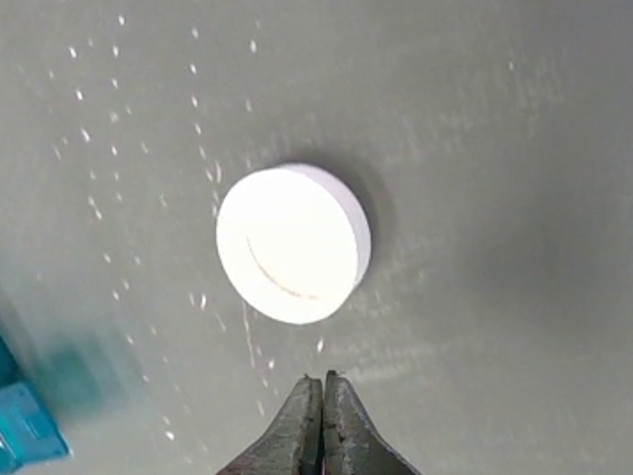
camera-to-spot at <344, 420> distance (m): 0.113
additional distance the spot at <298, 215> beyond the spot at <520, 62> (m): 0.026
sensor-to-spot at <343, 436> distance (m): 0.105
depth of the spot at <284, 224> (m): 0.178
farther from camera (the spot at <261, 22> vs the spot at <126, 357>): spot at <126, 357>
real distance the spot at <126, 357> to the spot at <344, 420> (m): 0.140
